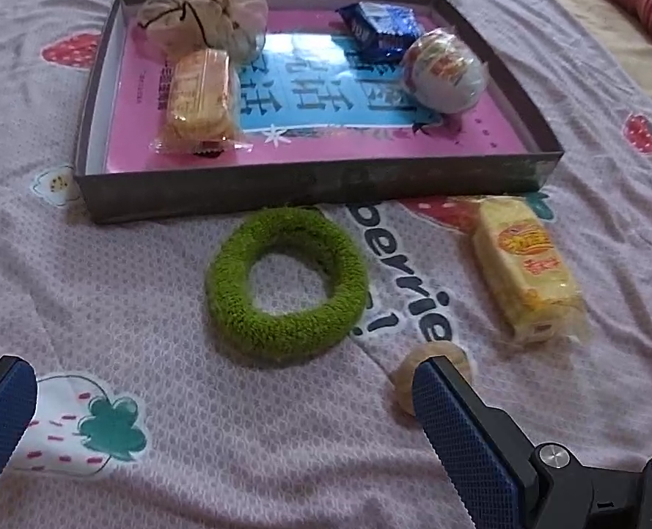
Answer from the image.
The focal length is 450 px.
The shallow dark box at (309, 188): less than 10 cm from camera? (Y/N) N.
Let me check the distance from the beige pouch at (207, 10) to the foil egg at (445, 71). Approx. 17.1 cm.
Need depth of the yellow snack pack at (526, 270) from the camera. Approx. 20.9 cm.
In terms of distance from the camera, does the blue packet at (379, 25) exceed the spot at (568, 401)? (Y/N) Y.
